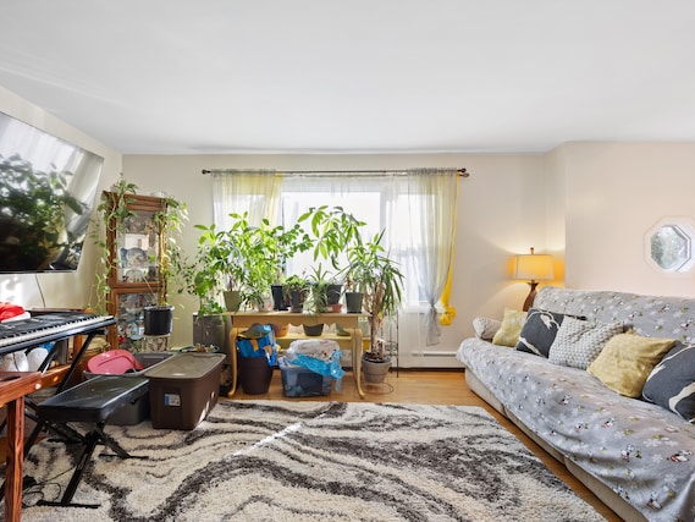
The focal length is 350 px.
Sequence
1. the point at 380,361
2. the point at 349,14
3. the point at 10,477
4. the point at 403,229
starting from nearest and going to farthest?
the point at 10,477
the point at 349,14
the point at 380,361
the point at 403,229

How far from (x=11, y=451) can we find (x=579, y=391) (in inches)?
97.5

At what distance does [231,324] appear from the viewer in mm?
3017

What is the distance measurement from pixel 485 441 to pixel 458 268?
1.89m

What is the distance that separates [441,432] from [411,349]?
1434mm

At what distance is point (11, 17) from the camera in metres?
1.72

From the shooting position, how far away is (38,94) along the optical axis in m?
2.50

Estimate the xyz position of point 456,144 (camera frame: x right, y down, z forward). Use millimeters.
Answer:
(1080, -1149, 3398)

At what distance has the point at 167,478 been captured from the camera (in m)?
1.73

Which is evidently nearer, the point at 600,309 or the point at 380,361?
the point at 600,309

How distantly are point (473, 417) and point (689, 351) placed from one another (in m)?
1.29

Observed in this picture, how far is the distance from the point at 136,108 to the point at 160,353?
1892mm

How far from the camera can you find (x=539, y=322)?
2632 mm

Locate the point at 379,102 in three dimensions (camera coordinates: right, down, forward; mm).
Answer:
(235, -1159, 2524)

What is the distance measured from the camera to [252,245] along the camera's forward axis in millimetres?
3151

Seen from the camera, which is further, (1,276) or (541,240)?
(541,240)

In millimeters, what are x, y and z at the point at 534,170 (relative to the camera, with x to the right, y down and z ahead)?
(1990, -961, 3620)

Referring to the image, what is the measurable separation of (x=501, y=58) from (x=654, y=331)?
1.83m

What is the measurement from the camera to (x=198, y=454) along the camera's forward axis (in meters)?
1.94

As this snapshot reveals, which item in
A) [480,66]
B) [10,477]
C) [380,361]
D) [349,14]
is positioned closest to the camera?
[10,477]

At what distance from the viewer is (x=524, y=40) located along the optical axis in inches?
71.5

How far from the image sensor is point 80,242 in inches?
100

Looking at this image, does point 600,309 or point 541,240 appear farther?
point 541,240
